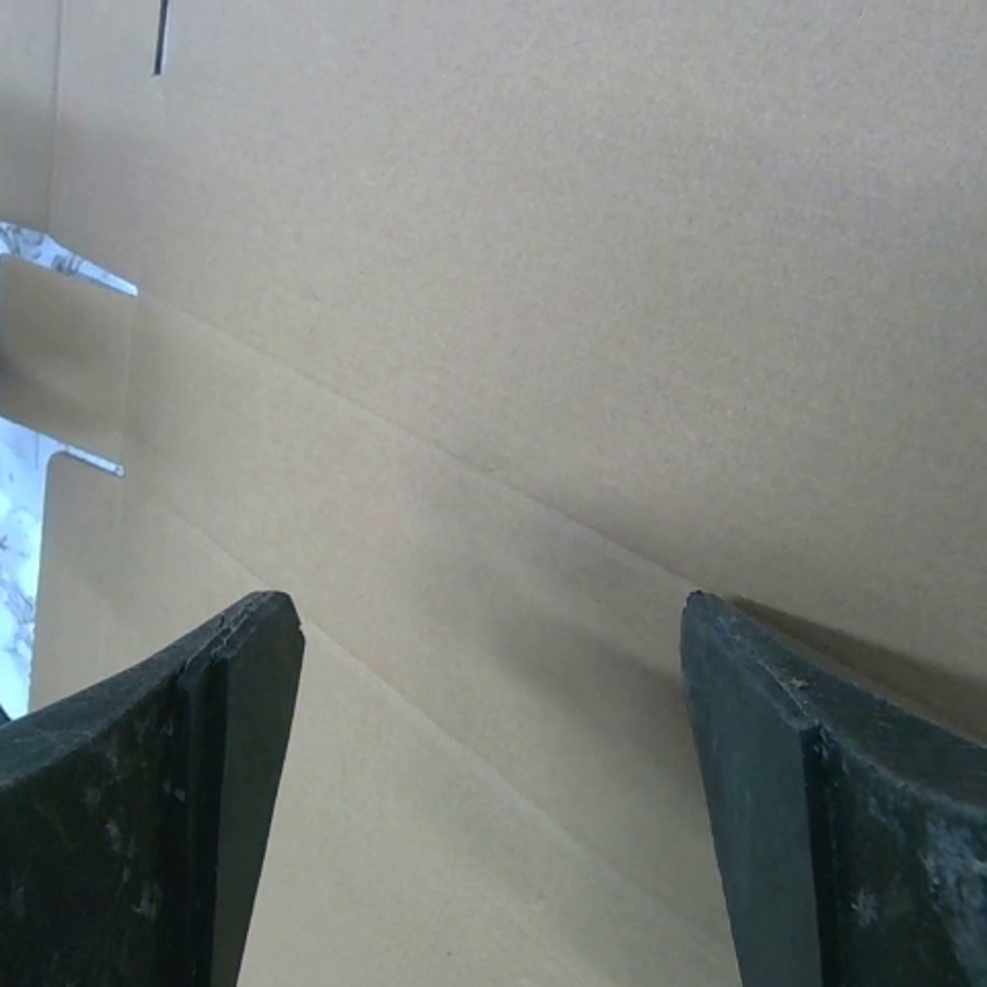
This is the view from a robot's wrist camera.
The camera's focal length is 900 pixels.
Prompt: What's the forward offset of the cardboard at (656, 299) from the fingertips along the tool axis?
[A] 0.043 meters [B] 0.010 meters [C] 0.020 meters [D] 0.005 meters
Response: A

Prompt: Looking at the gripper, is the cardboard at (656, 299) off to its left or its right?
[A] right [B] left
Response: A

